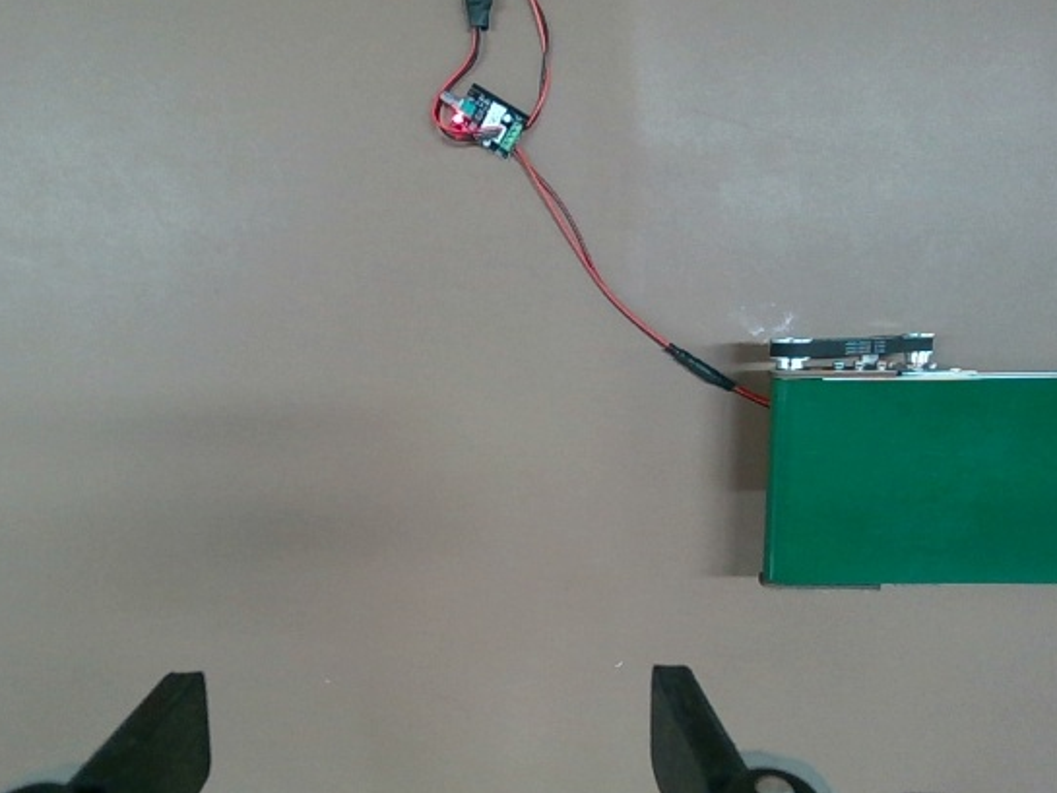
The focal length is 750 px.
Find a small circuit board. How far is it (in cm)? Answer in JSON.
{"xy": [481, 107], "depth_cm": 54.9}
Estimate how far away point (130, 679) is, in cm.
65.9
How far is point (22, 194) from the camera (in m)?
0.59
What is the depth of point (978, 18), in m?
0.53
